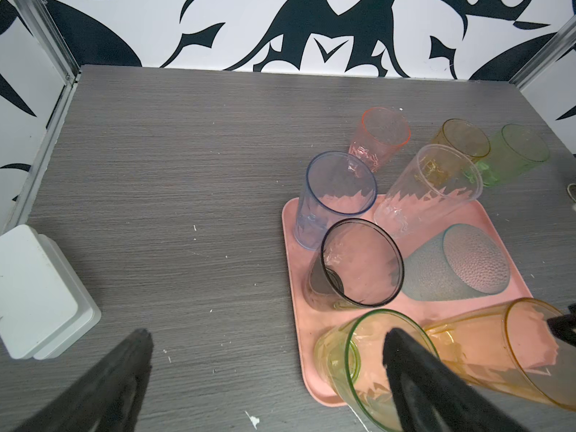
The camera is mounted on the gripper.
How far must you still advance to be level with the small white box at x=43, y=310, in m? Approximately 0.130 metres.
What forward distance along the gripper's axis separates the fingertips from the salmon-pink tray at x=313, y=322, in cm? About 17.3 centimetres along the axis.
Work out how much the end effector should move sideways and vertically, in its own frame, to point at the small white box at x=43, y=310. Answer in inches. In the gripper frame, pointing the fingers straight at the small white box at x=43, y=310 calls for a shift of 9.4 inches to the left and 5.0 inches down.
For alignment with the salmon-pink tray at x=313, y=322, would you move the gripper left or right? I'd say right.
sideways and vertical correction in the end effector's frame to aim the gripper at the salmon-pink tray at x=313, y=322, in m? You'd move 0.070 metres to the right and 0.200 metres down.
